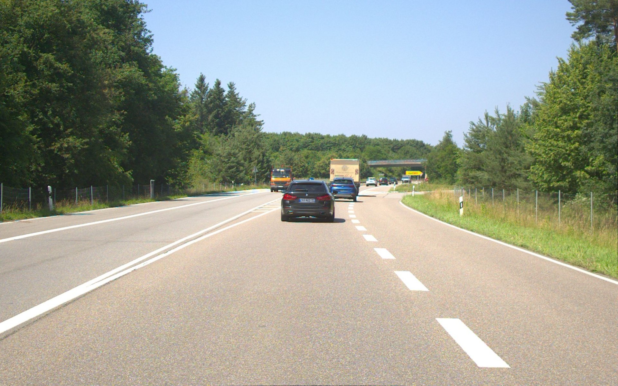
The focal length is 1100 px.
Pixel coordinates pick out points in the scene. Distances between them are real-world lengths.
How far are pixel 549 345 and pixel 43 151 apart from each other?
157ft

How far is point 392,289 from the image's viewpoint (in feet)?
49.2

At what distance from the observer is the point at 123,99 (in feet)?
220

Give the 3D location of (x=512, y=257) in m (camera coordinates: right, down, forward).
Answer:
(4.06, 1.34, 21.80)

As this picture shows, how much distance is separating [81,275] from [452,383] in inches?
364

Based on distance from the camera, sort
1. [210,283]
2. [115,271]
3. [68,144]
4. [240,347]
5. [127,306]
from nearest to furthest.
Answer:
[240,347]
[127,306]
[210,283]
[115,271]
[68,144]

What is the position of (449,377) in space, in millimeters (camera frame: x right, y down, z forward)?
(1088, 1431, 8413)

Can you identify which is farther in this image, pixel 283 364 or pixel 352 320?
pixel 352 320

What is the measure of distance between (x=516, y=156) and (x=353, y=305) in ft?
207

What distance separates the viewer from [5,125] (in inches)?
2101

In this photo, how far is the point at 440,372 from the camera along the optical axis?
8.55m

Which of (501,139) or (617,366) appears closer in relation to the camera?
(617,366)

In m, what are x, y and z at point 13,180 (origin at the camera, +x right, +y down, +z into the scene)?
(-14.33, -0.40, 53.85)

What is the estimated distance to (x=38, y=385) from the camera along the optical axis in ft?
26.0

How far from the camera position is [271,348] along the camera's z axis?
9.67 metres

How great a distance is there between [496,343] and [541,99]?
6526cm

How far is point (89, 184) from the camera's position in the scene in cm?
6738

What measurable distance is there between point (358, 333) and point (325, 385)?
8.90ft

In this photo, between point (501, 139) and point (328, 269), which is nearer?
point (328, 269)

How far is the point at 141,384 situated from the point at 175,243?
54.4ft

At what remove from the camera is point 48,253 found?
2067 cm

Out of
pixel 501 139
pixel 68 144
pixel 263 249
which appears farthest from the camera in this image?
pixel 501 139

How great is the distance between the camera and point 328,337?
10361 millimetres
